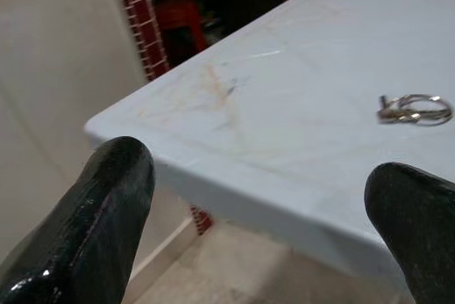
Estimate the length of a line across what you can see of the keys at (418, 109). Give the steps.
Real span ≈ 5.6 cm
Opposite edges: (380, 109), (451, 109)
Span in pixels = 451 − 380 = 71 px
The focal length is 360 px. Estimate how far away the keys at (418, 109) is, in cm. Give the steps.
Depth = focal length × real span / span in pixels = 360 × 5.6 / 71 = 28.4 cm
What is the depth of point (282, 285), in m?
0.954
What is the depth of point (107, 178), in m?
0.076
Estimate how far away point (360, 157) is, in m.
0.262
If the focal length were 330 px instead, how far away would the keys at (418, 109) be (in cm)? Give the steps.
Depth = focal length × real span / span in pixels = 330 × 5.6 / 71 = 26.0 cm
